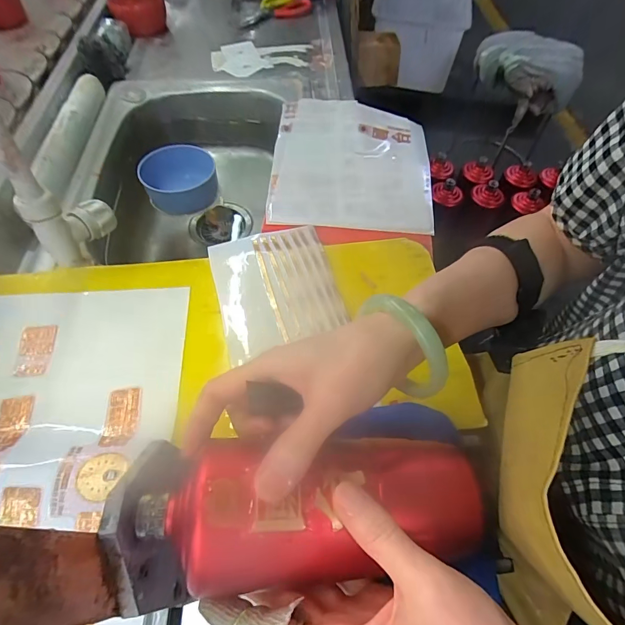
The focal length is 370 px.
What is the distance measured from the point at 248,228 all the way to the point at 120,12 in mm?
526

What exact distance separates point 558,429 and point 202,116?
80.1cm

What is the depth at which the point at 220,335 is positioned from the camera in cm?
39.7

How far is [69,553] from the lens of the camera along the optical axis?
167 millimetres

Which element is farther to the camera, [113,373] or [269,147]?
[269,147]

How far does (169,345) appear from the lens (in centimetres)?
39.8

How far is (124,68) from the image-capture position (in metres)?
0.733

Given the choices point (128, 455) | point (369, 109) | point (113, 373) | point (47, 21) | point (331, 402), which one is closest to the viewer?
point (331, 402)

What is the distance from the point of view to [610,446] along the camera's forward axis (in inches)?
7.57

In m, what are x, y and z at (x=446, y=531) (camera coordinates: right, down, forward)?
(0.083, 0.135, 0.210)

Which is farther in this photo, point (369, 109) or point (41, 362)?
point (369, 109)

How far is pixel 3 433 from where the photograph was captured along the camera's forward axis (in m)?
0.343

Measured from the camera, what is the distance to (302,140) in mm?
605

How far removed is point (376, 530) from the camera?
16.9 centimetres

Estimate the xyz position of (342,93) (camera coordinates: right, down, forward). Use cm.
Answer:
(5.7, -39.0, 69.8)

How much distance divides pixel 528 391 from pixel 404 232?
30.0 cm

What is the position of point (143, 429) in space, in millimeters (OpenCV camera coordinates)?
(-155, 109, 342)

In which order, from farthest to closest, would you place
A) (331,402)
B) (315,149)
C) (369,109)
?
(369,109) → (315,149) → (331,402)

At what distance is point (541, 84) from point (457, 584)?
72.02 inches

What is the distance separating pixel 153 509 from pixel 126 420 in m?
0.164

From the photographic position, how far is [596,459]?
0.201 metres

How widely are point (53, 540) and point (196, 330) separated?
0.842 feet
